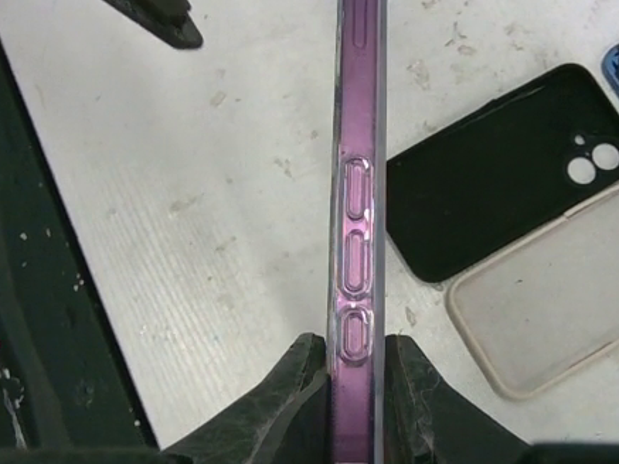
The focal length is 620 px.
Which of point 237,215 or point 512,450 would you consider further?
point 237,215

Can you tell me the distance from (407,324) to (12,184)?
0.248 metres

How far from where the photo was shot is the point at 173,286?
14.18 inches

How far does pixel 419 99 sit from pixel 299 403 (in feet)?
1.001

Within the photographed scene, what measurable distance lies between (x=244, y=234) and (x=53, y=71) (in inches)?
6.32

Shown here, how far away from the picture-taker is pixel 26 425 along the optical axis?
34.9 cm

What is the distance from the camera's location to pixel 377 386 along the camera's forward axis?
0.108 meters

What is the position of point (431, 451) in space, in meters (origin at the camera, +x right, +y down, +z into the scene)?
(0.015, 0.027, 0.073)

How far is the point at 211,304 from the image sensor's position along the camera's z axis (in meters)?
0.356

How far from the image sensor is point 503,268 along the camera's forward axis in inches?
13.37

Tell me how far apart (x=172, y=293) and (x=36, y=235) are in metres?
0.089

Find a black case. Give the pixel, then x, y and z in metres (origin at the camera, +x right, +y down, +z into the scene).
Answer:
(506, 170), at (0.115, -0.036, 0.351)

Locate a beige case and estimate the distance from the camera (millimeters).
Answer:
[584, 283], 333 millimeters

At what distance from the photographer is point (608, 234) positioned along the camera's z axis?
0.337 meters

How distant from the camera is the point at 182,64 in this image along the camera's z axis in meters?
0.392

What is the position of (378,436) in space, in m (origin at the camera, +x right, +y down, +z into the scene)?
(0.012, 0.036, 0.106)

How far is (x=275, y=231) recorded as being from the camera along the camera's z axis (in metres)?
0.362

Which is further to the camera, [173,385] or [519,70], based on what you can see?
[519,70]

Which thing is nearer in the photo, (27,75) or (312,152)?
(312,152)
